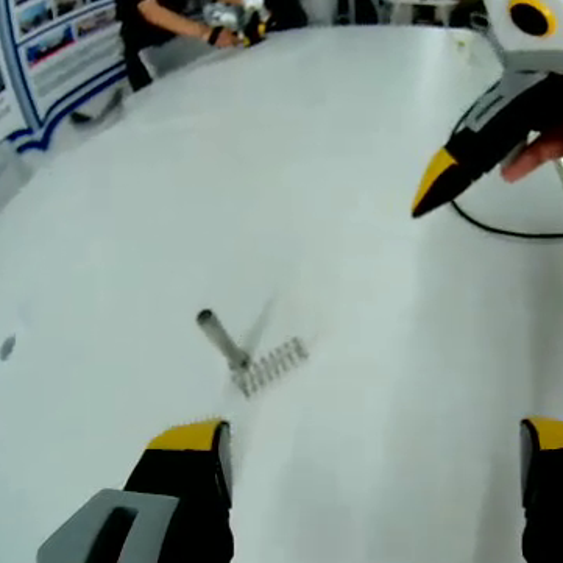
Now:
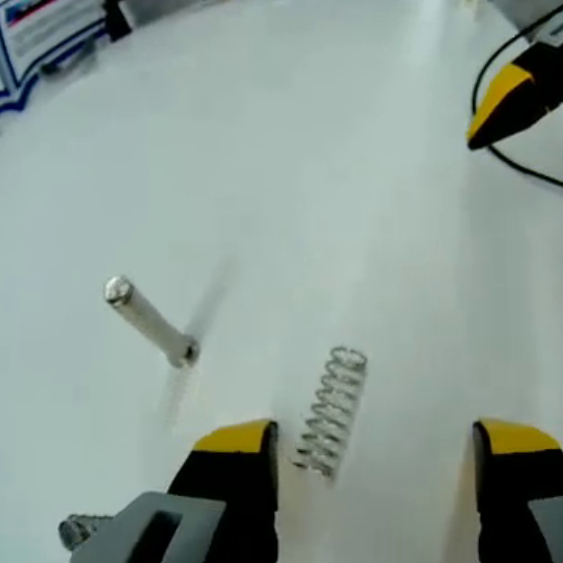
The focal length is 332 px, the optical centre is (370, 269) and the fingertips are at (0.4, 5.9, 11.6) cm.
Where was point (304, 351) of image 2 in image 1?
[346, 362]
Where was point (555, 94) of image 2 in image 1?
[478, 169]
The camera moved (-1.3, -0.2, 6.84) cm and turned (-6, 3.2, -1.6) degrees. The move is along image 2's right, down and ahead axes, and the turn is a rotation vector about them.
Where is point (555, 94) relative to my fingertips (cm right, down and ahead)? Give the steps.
Same point in image 1: (478, 169)
Lens distortion: too large to triangulate
Depth by eye ≈ 12.1 cm
Right of the camera ≈ 8.6 cm
Down from the camera ≈ -8.1 cm
From the fingertips = (right, down, depth) − fingertips = (8.6, -8.1, 12.1) − (0.4, 5.9, 11.6) = (8.2, -14.0, 0.5) cm
Is that point where the fingertips would close? no
